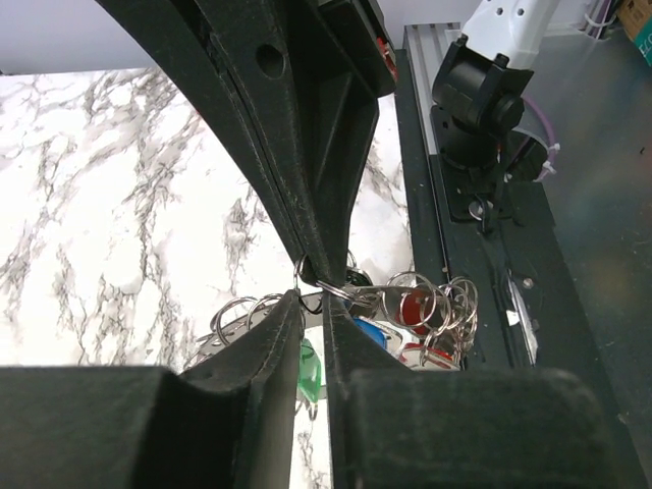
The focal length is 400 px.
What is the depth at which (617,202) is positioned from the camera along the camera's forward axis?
0.459m

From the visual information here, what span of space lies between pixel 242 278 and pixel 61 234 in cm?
24.8

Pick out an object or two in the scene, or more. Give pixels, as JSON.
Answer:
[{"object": "red key", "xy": [412, 309]}, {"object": "green key", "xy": [309, 369]}, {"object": "blue key", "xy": [371, 332]}, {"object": "rings", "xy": [440, 302]}]

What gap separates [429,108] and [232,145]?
19.74 inches

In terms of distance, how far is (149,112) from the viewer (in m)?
0.608

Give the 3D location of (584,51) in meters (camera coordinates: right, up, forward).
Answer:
(0.395, 0.306, 0.609)

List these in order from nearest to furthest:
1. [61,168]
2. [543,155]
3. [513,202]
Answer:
[513,202] → [543,155] → [61,168]

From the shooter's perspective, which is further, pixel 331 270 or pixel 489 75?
pixel 489 75

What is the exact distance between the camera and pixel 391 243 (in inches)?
17.79

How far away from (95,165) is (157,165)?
0.304 feet

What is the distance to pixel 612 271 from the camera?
0.413 m

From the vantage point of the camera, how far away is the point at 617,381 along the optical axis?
1.32 inches

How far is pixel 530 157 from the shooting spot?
0.506 m

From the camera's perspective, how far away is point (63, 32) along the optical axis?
2.215ft

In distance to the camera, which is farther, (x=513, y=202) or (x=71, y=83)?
(x=71, y=83)

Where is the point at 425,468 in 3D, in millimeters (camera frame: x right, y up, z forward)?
(8, -19, 34)

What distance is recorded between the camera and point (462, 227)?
18.01 inches

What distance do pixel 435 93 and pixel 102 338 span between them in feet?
1.435
